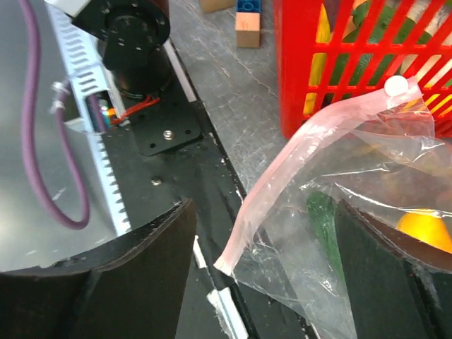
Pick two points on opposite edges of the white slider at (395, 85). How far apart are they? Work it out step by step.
Real size ~ 1.6 cm
Edges: (385, 89), (407, 81)
Size in pixels = sqrt((407 - 385)**2 + (89 - 81)**2) = 23 px
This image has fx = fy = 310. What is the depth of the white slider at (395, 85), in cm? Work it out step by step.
Depth = focal length * real size / size in pixels = 310 * 1.6 / 23 = 21.6 cm
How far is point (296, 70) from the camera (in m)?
0.209
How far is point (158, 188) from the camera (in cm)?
31.9
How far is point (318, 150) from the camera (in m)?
0.197
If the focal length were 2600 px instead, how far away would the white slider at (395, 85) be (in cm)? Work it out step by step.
Depth = focal length * real size / size in pixels = 2600 * 1.6 / 23 = 180.9 cm
